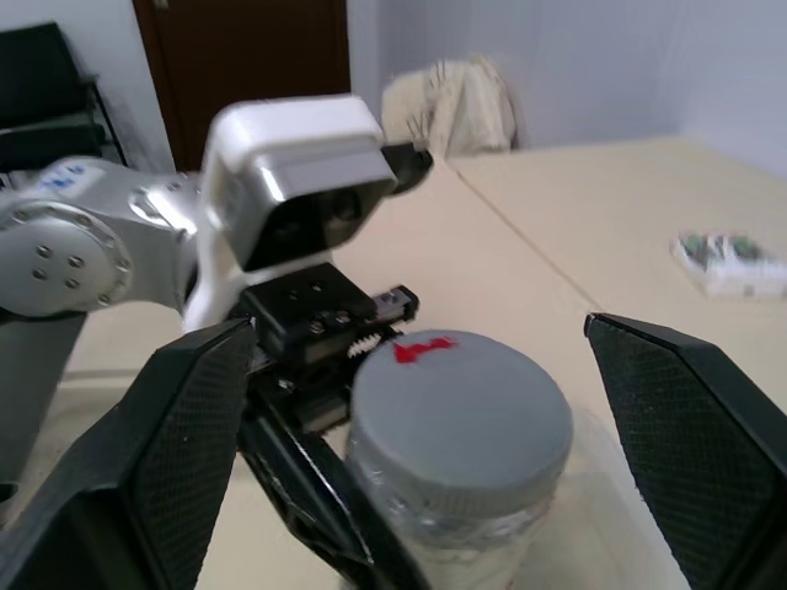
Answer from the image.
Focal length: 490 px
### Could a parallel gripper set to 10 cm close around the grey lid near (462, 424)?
Yep.

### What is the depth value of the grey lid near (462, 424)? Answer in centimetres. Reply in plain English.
By my estimate, the grey lid near (462, 424) is 9.3 cm from the camera.

